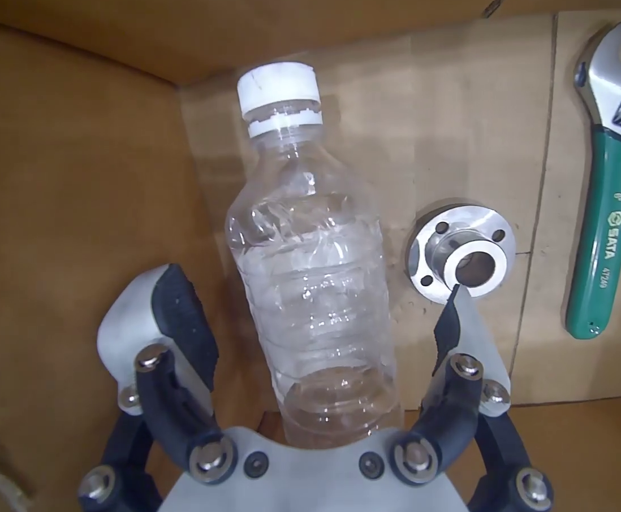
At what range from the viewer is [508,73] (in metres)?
0.12

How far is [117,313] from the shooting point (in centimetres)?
8.6

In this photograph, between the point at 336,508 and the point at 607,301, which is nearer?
the point at 336,508

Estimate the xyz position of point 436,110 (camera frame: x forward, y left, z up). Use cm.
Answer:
(12.9, -6.0, 6.9)

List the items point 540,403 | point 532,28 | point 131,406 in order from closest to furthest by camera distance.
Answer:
1. point 131,406
2. point 532,28
3. point 540,403

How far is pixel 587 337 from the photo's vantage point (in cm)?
14.5

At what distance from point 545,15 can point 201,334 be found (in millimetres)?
204

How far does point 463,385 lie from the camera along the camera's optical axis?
0.07 m

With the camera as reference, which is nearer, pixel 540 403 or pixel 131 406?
pixel 131 406

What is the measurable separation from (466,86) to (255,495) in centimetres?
16.9

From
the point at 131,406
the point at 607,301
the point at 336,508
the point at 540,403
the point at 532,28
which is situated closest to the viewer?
the point at 336,508

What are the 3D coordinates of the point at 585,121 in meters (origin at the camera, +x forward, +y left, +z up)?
(0.122, -0.133, 0.066)

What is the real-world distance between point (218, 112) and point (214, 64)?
23mm

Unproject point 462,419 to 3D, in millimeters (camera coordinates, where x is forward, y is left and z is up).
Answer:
(64, -39, -42)

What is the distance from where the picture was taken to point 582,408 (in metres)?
0.15

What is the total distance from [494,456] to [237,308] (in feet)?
0.51

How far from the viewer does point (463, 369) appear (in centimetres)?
7.6

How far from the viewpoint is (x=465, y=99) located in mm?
126

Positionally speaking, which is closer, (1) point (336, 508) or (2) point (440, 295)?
(1) point (336, 508)

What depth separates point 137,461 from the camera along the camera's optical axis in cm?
6.9

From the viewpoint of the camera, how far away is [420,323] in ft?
0.53

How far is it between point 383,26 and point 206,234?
13.7 centimetres

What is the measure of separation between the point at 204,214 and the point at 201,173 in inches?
0.93
